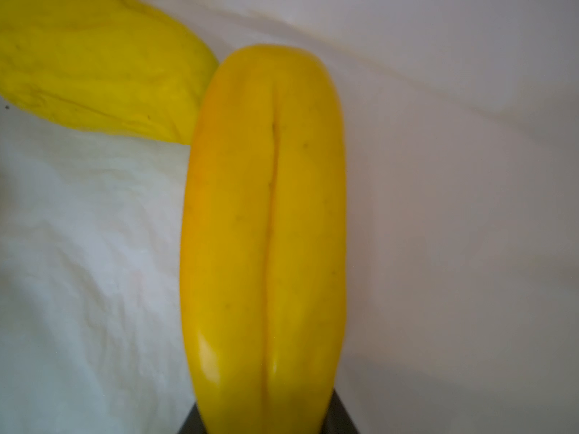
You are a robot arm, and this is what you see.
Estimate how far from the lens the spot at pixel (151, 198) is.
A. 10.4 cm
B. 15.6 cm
A.
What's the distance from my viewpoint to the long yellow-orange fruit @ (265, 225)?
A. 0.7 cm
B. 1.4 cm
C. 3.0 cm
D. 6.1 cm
D.
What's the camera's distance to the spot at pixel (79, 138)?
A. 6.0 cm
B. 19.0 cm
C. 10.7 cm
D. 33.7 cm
C.
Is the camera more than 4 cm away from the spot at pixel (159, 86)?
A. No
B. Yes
B.
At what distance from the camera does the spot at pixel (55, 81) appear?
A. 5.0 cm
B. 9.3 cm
B.
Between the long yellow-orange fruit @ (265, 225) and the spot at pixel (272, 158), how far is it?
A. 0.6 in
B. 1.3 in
A.
